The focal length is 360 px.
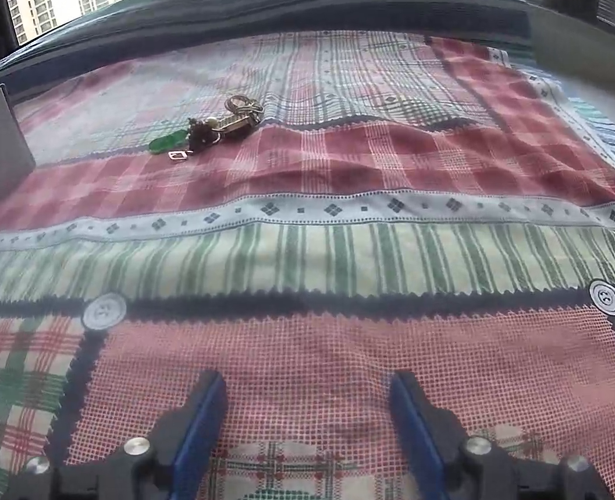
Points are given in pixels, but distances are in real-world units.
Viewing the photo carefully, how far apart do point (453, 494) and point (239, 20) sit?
0.605 metres

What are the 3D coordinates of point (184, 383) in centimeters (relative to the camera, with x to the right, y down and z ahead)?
(-4.6, 4.9, 12.0)

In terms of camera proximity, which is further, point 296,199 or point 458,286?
point 296,199

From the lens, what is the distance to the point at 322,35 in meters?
0.460

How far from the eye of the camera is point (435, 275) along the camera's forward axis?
151 mm

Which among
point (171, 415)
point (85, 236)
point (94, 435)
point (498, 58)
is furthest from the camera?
point (498, 58)

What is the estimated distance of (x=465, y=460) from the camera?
0.213 ft

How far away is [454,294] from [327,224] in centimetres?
7.0

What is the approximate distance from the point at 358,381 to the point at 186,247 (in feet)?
0.345

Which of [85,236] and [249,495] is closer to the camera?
[249,495]

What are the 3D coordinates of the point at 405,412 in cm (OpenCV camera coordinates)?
(2.8, 4.6, 9.2)

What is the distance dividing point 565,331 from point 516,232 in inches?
2.50

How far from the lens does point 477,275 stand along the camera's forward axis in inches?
5.93

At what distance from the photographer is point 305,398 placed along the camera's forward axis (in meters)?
0.115

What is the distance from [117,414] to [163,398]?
0.020 meters

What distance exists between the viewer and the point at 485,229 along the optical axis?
17.1 cm

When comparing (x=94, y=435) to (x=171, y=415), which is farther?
(x=94, y=435)

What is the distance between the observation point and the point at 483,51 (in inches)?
16.87

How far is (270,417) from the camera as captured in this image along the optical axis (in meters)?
0.110

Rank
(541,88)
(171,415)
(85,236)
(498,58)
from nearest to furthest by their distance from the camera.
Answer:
(171,415) < (85,236) < (541,88) < (498,58)

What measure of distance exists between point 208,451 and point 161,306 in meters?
0.077

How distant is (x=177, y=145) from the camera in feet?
0.842

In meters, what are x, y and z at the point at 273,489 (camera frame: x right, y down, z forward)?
(-0.011, 0.074, 0.093)
